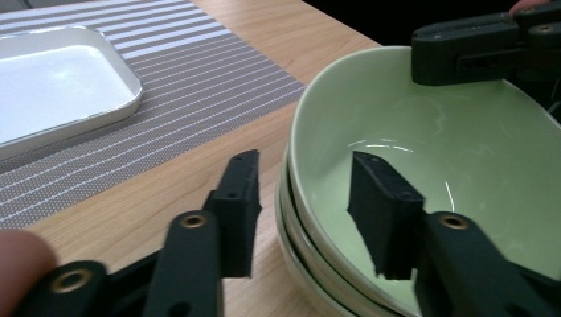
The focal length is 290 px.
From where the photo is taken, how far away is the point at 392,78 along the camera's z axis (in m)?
0.151

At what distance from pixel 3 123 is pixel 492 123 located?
1.113 feet

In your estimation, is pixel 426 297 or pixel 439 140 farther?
pixel 439 140

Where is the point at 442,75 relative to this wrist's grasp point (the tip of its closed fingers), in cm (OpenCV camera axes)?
(6.7, -4.7, 2.2)

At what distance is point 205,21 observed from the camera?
38.9 centimetres

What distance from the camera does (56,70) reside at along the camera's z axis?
0.276 meters

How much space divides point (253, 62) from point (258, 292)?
0.255 metres

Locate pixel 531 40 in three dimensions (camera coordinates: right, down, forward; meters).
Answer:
(0.099, -0.047, 0.113)

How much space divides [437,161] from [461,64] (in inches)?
2.38

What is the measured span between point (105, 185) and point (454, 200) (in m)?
0.229

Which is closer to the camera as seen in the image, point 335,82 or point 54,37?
point 335,82

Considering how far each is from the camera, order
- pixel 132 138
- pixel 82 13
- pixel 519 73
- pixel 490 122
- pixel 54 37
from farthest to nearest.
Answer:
pixel 82 13 > pixel 54 37 > pixel 132 138 > pixel 490 122 > pixel 519 73

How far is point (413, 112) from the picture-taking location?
0.162 m

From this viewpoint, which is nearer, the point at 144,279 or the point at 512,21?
the point at 144,279

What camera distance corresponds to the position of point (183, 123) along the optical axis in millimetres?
258

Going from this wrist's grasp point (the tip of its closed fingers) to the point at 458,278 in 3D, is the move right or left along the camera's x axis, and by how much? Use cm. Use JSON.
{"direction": "right", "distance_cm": 2.3}

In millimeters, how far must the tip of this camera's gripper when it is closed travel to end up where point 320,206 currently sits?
45

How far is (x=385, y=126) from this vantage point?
16.8 cm

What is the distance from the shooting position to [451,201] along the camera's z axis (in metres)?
0.162

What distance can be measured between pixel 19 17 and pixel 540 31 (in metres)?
0.473

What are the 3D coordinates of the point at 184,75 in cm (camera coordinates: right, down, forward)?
(-10.2, -8.8, 30.3)

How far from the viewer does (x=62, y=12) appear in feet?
1.156

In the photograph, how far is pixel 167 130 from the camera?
0.249m

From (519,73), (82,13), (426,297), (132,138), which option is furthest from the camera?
(82,13)

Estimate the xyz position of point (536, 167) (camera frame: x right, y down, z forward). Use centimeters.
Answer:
(11.1, 0.4, 12.4)

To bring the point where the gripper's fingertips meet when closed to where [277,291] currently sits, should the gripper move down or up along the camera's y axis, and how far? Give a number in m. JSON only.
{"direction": "down", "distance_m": 0.074}

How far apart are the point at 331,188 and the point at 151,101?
0.198 metres
